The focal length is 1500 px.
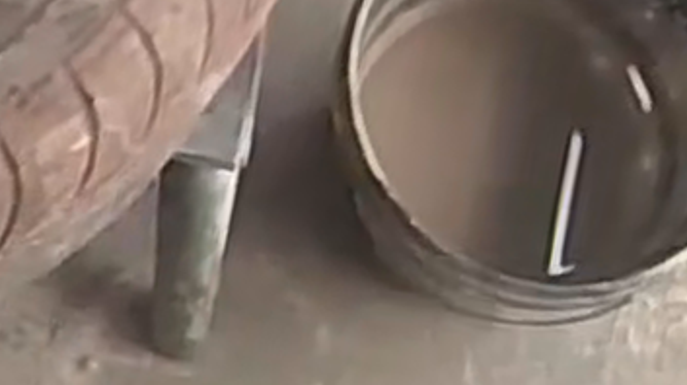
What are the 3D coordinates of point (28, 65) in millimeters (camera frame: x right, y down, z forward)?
(-103, -42, 495)

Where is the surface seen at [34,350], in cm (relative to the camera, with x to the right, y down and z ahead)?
(-27.6, 14.2, 135.4)

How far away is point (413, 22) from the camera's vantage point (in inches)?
48.61

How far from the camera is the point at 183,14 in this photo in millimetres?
518

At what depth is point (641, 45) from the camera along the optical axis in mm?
1210

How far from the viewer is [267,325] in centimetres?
137.7

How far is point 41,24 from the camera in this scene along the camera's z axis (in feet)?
1.62

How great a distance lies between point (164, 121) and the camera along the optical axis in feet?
1.80

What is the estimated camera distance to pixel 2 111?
0.49m

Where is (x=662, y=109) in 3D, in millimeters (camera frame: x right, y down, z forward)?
(265, -69, 1237)

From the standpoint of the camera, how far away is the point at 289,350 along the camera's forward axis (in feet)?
4.51

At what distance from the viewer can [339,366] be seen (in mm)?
1375
